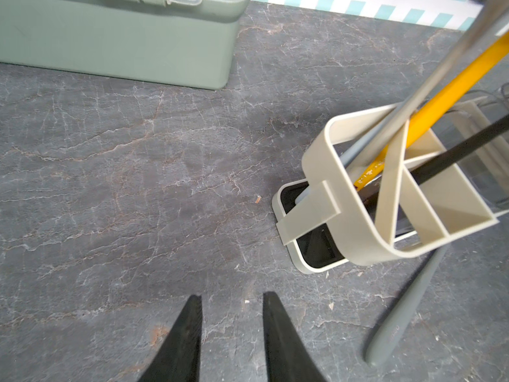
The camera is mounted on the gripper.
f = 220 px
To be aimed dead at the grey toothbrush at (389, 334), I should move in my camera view down.
